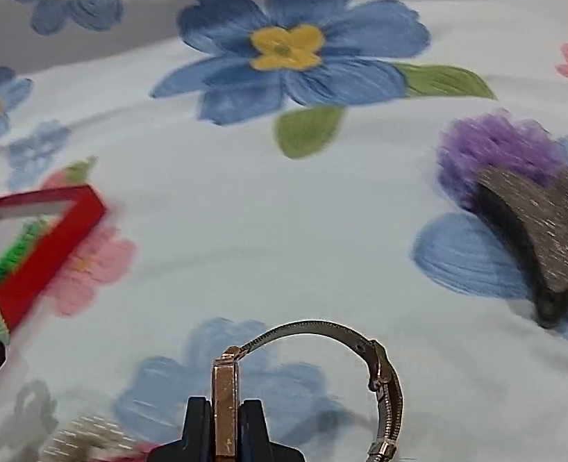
distance from camera to the purple scrunchie in centimeters? Leave out the unit. 22.9
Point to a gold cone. Gold cone not found.
Find the rose-gold watch and give the pixel. <228, 414>
I want to know how far pixel <544, 436> is from the camera. (in centimeters) Leave out the unit. 13.2
Where along the depth axis is pixel <559, 136>, counting from the camera in centimeters? Leave out the unit. 25.6
